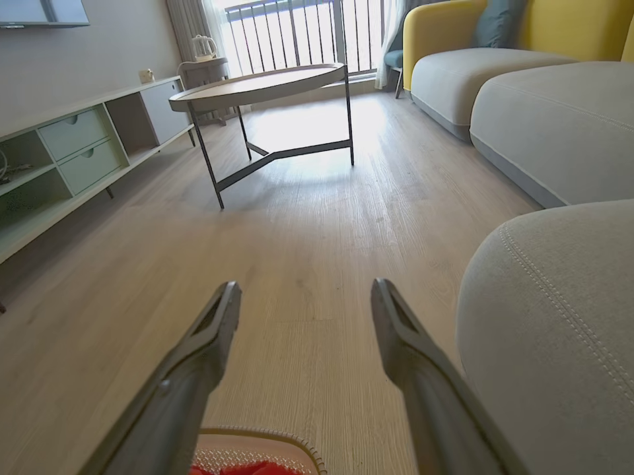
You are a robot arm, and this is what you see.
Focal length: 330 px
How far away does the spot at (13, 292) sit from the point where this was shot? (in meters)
1.14 meters
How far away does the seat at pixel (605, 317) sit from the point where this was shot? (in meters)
0.28 meters
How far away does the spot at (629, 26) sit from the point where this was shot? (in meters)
1.25 meters
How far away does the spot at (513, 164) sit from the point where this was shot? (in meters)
1.12 meters
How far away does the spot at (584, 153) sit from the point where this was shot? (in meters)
0.78 meters
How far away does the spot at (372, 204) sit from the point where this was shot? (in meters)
1.26 meters
